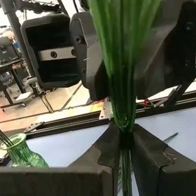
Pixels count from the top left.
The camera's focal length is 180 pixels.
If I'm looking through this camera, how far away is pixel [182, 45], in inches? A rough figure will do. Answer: Maybe 4 in.
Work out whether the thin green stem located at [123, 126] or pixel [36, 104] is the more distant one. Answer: It would be pixel [36, 104].
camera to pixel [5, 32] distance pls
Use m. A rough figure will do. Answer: 4.37 m, roughly.
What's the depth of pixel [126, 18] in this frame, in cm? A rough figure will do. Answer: It's 7 cm away.
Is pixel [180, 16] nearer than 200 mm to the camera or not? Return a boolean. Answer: True
